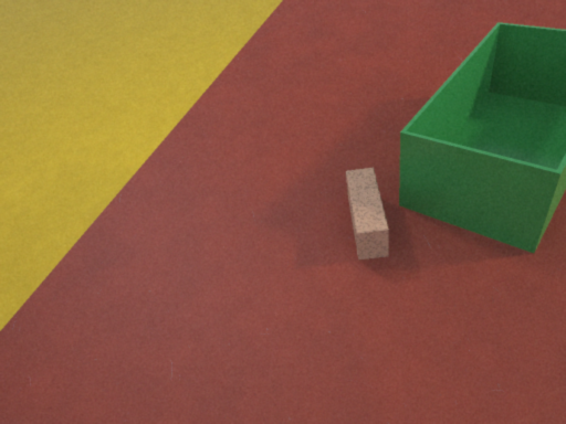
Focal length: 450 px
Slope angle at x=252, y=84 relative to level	0°
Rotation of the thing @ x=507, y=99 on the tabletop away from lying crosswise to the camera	52°
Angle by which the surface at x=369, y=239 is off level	90°
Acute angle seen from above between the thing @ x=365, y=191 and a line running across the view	90°
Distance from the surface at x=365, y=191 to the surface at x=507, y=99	23.4 cm
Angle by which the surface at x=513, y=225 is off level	90°
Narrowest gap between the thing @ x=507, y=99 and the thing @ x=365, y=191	1.9 cm
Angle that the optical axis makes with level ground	43°
